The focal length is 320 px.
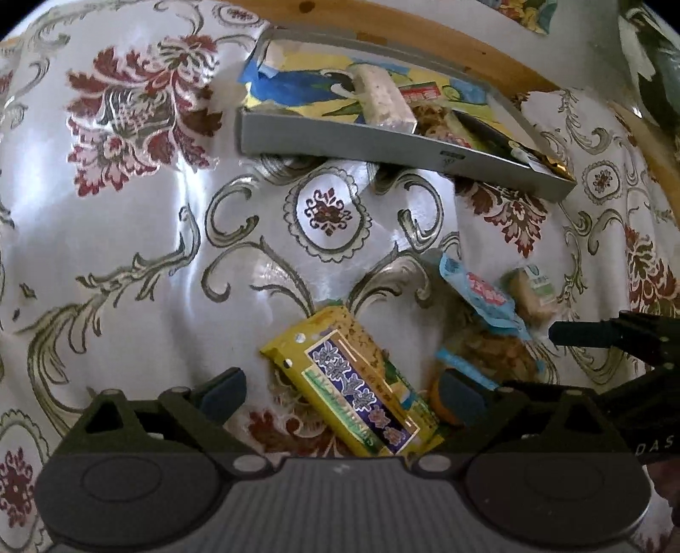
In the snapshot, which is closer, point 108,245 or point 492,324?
point 108,245

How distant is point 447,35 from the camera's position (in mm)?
343

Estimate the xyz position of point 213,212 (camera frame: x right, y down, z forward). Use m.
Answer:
(-0.095, -0.061, 0.212)

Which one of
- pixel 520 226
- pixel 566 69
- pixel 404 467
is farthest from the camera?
pixel 566 69

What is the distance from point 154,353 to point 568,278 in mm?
366

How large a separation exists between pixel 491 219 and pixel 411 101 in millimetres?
169

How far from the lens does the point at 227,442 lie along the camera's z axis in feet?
0.219

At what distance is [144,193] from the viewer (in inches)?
6.62

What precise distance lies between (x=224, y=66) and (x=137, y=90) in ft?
0.284

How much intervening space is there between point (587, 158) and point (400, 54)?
0.306 m

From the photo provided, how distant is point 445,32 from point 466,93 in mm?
109

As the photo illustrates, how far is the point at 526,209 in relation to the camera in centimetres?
26.8

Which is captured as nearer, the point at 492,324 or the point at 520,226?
the point at 492,324

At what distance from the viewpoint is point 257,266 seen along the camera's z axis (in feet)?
0.609

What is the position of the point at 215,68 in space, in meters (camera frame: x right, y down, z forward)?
(-0.116, -0.205, 0.214)

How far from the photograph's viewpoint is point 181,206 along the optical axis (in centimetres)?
18.0

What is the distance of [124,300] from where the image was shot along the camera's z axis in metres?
0.141

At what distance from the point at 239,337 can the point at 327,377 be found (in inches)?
2.10

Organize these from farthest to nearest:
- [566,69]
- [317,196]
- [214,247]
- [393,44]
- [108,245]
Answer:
[566,69], [393,44], [317,196], [214,247], [108,245]

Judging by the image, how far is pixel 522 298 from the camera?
23.2 centimetres

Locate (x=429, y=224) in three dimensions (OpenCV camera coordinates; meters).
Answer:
(0.066, -0.054, 0.231)

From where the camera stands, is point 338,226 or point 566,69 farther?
point 566,69

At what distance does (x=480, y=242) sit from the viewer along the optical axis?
0.253 meters
